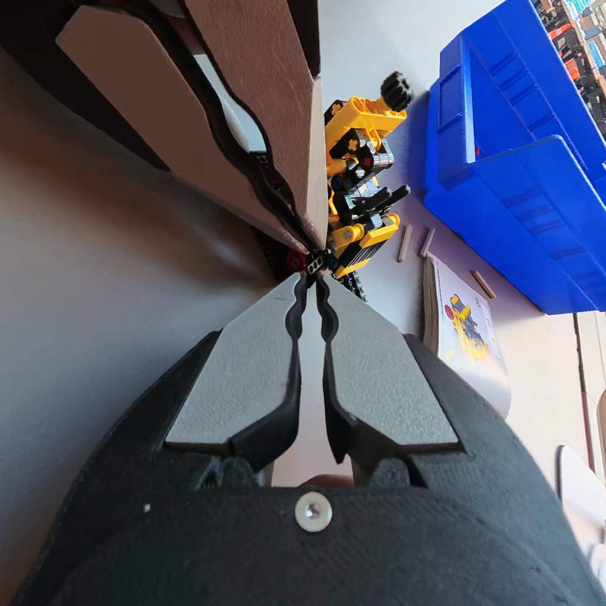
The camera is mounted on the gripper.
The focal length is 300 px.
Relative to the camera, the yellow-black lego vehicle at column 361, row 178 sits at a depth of 5.4 in.
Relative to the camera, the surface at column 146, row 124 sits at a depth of 3.9 in.
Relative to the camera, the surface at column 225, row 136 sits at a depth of 4.2 in.
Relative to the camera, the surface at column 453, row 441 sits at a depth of 2.5 in.
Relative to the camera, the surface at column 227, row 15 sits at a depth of 3.2 in.
